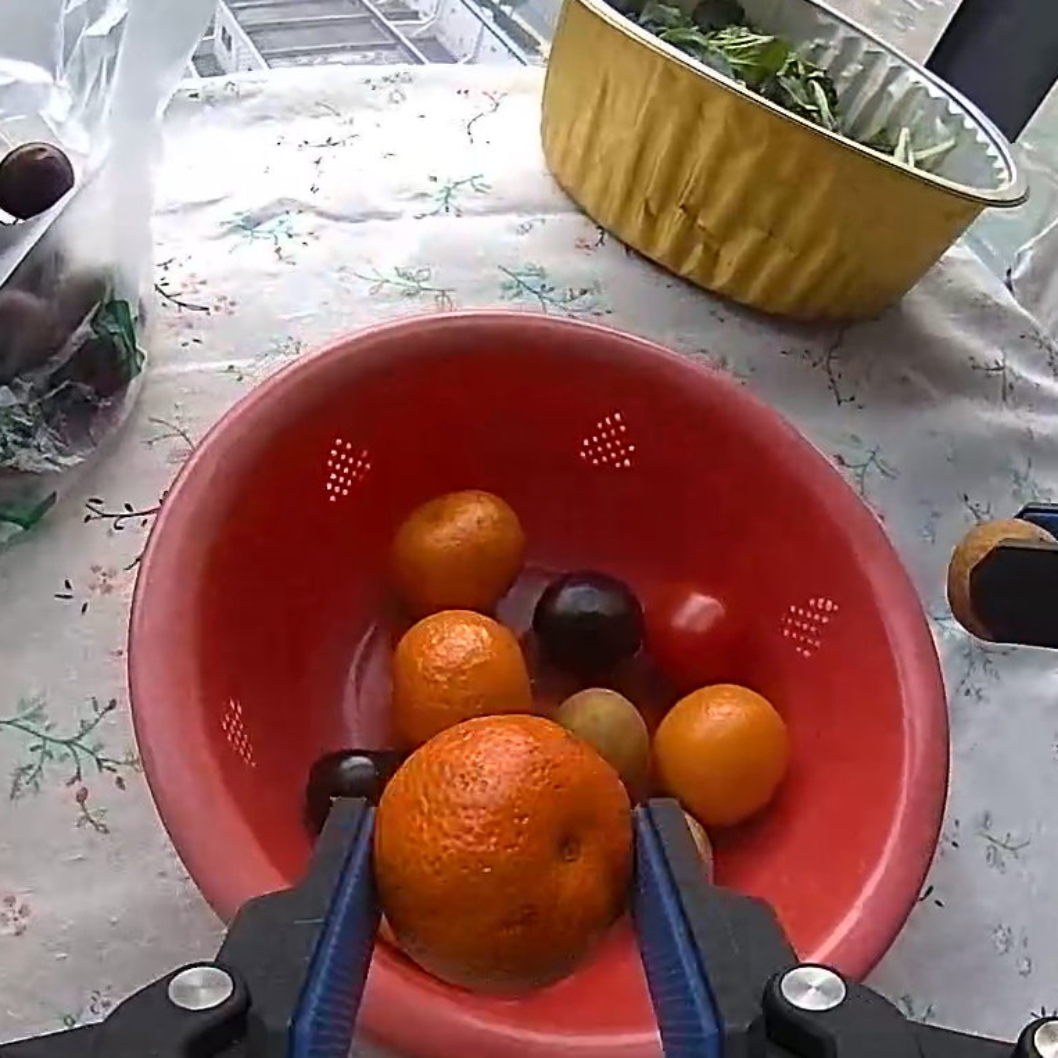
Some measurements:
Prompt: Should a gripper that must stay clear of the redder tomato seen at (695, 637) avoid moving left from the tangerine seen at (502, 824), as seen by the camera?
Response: No

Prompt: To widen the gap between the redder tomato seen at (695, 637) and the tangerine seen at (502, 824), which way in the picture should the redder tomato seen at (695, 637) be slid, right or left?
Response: Right

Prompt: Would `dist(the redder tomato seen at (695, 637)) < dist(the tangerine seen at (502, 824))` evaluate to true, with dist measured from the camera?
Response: No

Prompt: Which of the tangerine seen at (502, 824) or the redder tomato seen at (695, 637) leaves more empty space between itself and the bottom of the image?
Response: The redder tomato

